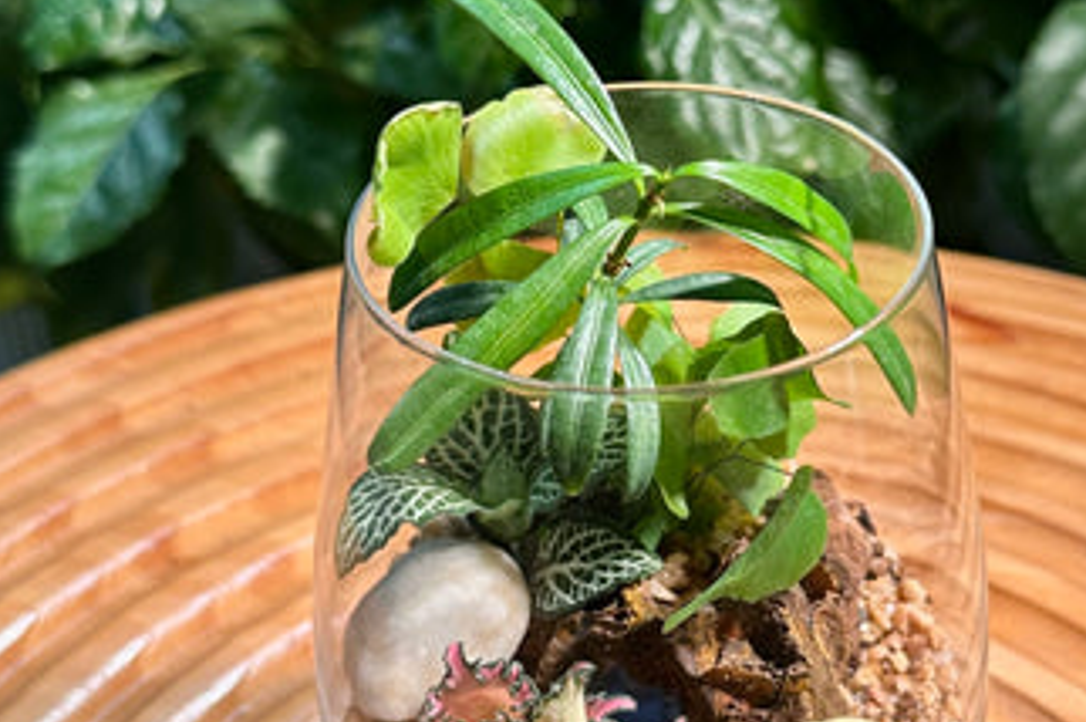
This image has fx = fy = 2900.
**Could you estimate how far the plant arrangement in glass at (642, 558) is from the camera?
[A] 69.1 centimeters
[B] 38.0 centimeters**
B

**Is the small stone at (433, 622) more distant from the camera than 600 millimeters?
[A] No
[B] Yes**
A

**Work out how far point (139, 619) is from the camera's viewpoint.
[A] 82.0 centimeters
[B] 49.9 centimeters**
B

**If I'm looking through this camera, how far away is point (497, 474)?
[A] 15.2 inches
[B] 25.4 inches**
A

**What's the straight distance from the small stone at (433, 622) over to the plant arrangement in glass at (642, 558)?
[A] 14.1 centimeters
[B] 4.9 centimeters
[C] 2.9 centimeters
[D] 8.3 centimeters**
C

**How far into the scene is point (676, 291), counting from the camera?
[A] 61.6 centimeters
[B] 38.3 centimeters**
B

